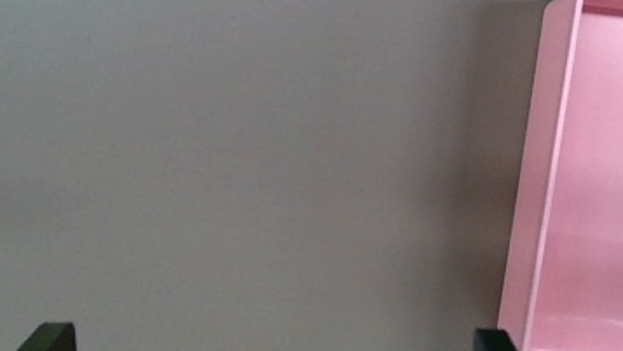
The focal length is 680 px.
What's the sideways correction so the jaws line up with the bin at (543, 201)? Measure in cm. A rough figure will do. Answer: Right by 17 cm
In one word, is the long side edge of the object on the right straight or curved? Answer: Straight
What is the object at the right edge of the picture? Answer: A pink bin or tray
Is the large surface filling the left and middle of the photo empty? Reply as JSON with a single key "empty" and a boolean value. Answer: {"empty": true}
